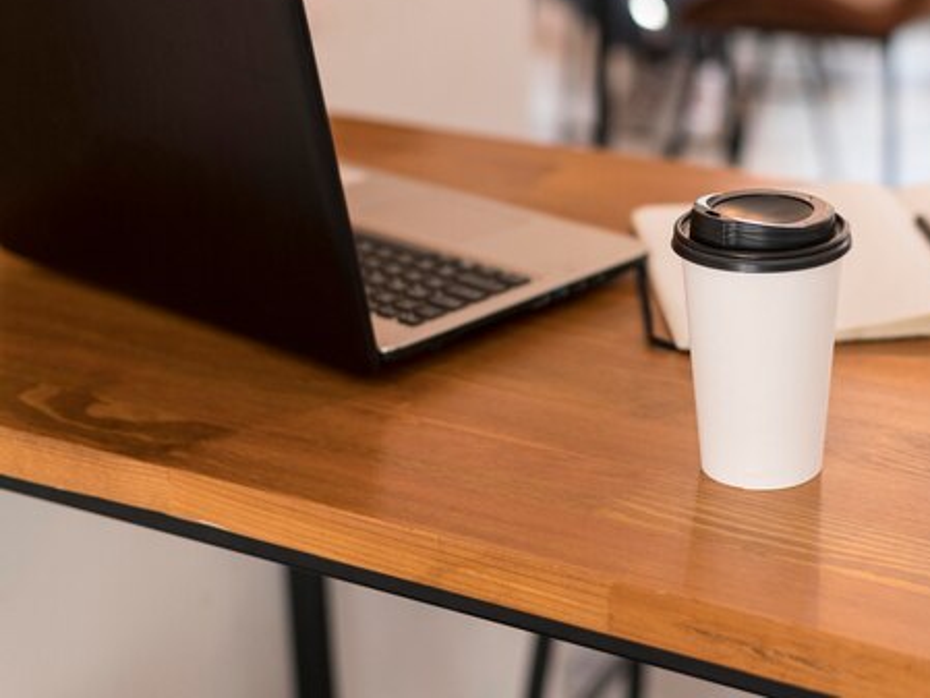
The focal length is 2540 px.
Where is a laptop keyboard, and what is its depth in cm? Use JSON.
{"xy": [425, 280], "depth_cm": 151.8}
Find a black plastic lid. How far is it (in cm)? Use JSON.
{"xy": [761, 230], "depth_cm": 124.4}
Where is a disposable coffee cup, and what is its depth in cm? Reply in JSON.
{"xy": [761, 330], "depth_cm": 125.6}
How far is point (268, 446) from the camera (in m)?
1.338
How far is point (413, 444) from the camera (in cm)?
134.3
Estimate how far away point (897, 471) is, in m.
1.317
